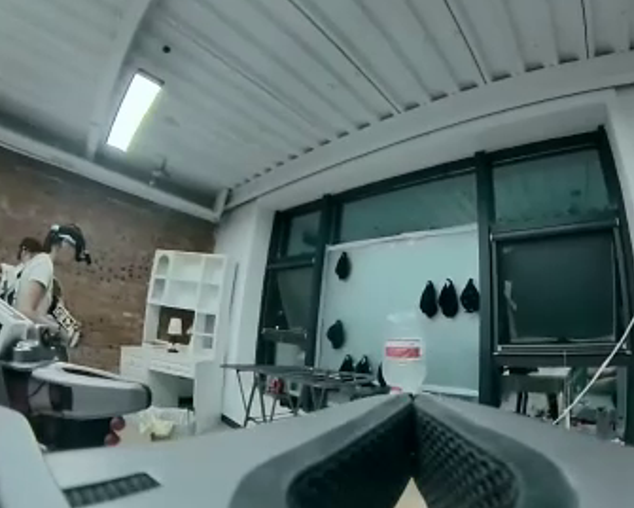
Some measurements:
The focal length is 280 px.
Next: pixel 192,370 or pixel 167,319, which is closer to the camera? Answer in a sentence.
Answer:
Pixel 192,370 is nearer the lens.
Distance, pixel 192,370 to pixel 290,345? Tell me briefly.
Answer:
Close to 1.1 m.
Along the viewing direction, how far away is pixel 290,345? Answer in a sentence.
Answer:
That's 3.2 m.
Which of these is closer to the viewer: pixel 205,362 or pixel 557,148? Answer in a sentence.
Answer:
The nearer one is pixel 557,148.
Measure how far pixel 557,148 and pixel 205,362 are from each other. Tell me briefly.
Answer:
Roughly 4.0 m in a straight line.
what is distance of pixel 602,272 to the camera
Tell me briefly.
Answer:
Looks like 1.2 m.
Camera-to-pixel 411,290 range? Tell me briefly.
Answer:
Looks like 2.2 m.
